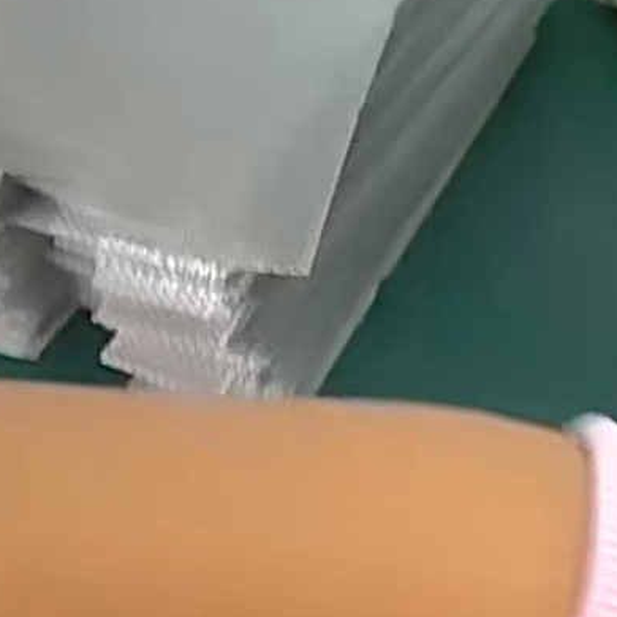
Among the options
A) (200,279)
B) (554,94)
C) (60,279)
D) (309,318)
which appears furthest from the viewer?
(554,94)

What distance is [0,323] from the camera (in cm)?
59.9

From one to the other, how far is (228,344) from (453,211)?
0.590 feet

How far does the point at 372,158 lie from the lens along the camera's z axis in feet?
1.854

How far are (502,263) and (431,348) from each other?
0.062 m

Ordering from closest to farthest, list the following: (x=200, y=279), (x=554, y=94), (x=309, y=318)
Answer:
(x=200, y=279)
(x=309, y=318)
(x=554, y=94)

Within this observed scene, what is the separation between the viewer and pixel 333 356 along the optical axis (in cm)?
57.0

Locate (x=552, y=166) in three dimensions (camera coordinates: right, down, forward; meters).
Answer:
(0.128, -0.074, 0.649)

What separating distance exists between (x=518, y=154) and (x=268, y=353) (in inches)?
8.32

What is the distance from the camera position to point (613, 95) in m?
0.690

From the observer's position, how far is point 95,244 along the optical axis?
0.512m

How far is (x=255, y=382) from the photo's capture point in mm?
528

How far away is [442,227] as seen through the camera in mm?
624

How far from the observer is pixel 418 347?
580mm

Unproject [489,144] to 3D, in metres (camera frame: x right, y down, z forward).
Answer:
(0.098, -0.089, 0.677)

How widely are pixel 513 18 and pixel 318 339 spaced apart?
0.246 metres

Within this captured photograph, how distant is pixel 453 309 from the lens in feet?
1.941

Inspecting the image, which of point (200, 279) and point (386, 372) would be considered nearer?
point (200, 279)

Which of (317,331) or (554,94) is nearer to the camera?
(317,331)

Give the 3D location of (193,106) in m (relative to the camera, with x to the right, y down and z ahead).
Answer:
(-0.051, -0.089, 0.556)

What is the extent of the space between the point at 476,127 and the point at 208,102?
18.5cm

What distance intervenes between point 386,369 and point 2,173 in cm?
19.4

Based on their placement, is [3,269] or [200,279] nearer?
[200,279]
